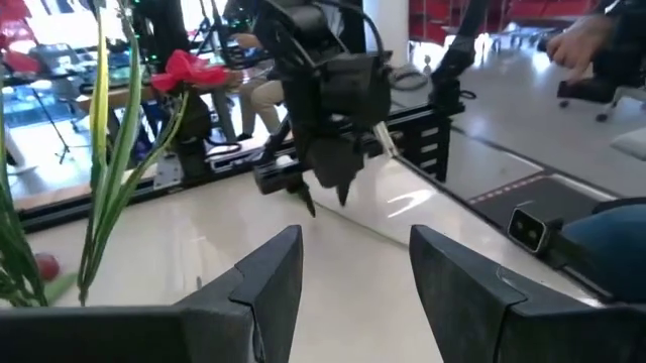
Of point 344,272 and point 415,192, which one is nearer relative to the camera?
point 344,272

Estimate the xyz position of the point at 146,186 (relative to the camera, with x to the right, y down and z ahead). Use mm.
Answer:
(-352, 3, 637)

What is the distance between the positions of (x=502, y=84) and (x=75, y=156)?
4492 mm

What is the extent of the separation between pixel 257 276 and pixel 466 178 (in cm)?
231.4

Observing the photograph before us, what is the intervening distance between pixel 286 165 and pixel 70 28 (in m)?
3.502

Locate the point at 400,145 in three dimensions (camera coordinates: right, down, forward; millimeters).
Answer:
(179, -94, 792)

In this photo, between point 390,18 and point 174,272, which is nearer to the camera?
point 174,272

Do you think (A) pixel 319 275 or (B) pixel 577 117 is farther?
(B) pixel 577 117

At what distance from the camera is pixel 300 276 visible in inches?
3.90

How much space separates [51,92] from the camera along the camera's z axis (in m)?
2.886

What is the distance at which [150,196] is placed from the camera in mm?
616

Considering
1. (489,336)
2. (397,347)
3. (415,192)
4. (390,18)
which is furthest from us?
(390,18)

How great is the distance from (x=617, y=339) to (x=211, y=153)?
72.2 centimetres

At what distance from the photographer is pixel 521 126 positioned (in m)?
2.766

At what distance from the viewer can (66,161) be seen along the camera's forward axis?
9.310 feet

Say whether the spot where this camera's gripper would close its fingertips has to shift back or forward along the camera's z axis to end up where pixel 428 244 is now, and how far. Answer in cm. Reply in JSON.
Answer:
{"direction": "back", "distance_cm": 2.0}

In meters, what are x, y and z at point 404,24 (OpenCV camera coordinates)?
(0.936, -1.923, 3.906)

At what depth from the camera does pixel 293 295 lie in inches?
3.51

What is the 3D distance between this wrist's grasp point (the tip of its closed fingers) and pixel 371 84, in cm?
26.6

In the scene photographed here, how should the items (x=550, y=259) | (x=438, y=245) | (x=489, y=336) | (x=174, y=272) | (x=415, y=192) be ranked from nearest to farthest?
(x=489, y=336) < (x=438, y=245) < (x=550, y=259) < (x=174, y=272) < (x=415, y=192)

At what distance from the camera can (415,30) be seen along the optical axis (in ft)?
13.403

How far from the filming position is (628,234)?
1.149ft

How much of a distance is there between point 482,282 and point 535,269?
38.2cm

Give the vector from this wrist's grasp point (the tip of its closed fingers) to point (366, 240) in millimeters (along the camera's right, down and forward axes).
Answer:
(46, 59, 345)

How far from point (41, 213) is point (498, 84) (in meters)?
4.293

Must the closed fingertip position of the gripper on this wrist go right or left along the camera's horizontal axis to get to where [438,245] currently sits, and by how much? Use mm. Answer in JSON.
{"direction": "right", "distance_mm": 20}

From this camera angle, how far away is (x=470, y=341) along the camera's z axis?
70 millimetres
